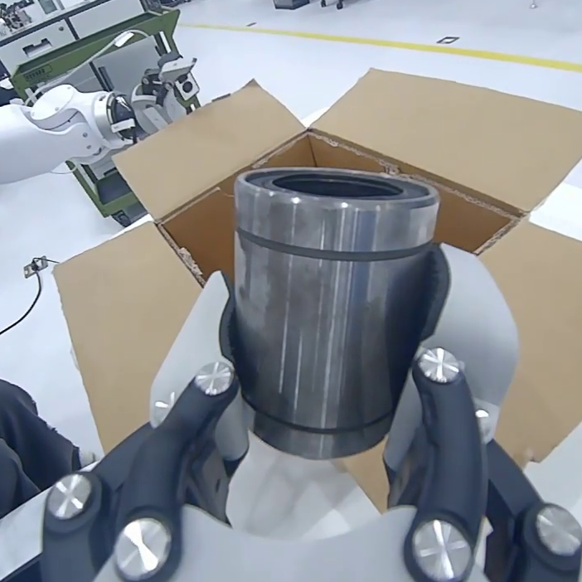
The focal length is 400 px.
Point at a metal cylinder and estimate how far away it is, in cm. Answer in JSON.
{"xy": [332, 251], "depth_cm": 8.0}
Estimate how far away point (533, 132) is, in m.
0.350
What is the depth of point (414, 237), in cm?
8.7
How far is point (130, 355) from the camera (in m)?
0.316
